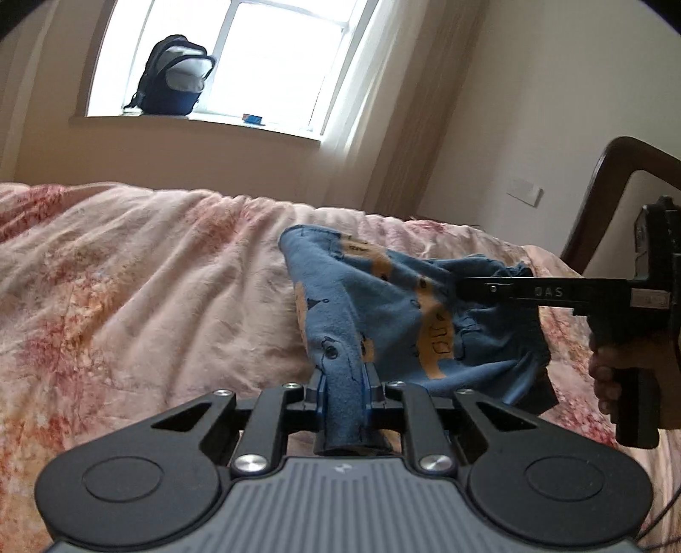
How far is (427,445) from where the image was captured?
2.61 inches

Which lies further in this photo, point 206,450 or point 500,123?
point 500,123

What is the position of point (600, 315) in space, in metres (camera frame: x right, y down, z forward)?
(0.173, 0.011, 0.166)

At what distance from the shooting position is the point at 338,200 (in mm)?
1598

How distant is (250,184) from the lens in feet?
4.792

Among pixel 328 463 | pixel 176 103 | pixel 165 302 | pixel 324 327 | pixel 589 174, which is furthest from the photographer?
pixel 176 103

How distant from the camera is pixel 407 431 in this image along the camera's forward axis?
0.245ft

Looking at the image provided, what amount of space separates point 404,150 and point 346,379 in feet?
5.453

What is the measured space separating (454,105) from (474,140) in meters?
0.286

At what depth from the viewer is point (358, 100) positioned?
4.506ft

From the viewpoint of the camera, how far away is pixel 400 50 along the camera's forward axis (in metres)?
1.242

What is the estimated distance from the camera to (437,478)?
2.22 inches

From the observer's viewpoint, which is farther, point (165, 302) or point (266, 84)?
point (266, 84)

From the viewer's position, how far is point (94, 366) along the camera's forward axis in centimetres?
15.3

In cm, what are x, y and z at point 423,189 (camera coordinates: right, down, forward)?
(43.9, -62.9, 171.2)

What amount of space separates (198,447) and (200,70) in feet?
5.806

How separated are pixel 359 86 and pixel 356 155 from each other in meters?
0.378

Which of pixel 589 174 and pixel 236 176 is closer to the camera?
pixel 589 174

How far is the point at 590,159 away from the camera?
0.846 metres

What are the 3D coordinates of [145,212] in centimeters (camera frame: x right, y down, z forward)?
(-23.5, -10.1, 30.7)

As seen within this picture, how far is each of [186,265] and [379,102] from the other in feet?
4.861

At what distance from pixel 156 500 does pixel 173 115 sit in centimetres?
170.9

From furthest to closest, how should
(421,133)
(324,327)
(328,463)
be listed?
1. (421,133)
2. (324,327)
3. (328,463)
